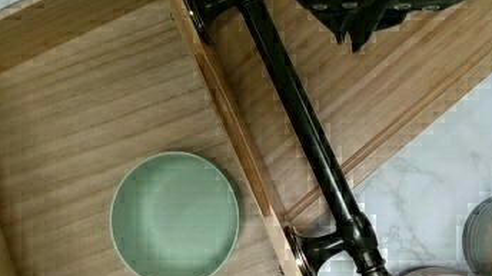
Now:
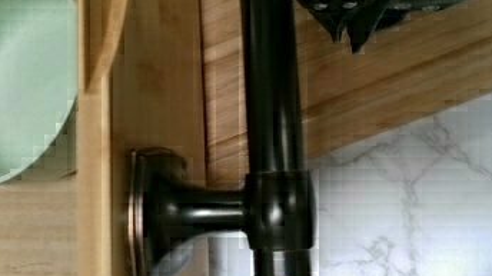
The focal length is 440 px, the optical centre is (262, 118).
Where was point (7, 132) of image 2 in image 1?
[167, 249]
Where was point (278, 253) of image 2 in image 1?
[365, 254]
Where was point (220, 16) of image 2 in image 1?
[263, 137]
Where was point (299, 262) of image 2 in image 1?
[375, 254]
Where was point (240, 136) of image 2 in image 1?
[300, 200]
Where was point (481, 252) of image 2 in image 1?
[441, 214]
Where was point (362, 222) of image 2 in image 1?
[379, 221]
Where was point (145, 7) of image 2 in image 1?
[254, 161]
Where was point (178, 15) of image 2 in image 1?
[253, 151]
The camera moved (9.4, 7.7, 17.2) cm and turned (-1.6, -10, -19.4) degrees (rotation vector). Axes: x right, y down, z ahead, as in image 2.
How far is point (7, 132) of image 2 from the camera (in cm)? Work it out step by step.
Match in image 1: (167, 249)
Lens distortion: small
Without the rotation = (167, 249) rotated by (1.6, 10, 19.4) degrees = (210, 207)
Parallax in x = 210 − 7 = 203 px
Pixels from centre = 210 − 262 = -52 px
Depth = (focal length × move right − pixels from centre × move ahead) ÷ parallax = (440 × 9.4 − (-52) × 17.2) ÷ 203 = (4136 − (-894.4)) ÷ 203 = 5030.4 ÷ 203 = 24.8 cm
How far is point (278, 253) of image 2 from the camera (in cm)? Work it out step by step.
Match in image 1: (365, 254)
Lens distortion: small
Without the rotation = (365, 254) rotated by (1.6, 10, 19.4) degrees = (395, 288)
Parallax in x = 395 − 278 = 117 px
Pixels from centre = 395 − 262 = 133 px
Depth = (focal length × move right − pixels from centre × move ahead) ÷ parallax = (440 × 9.4 − 133 × 17.2) ÷ 117 = (4136 − 2287.6) ÷ 117 = 1848.4 ÷ 117 = 15.8 cm
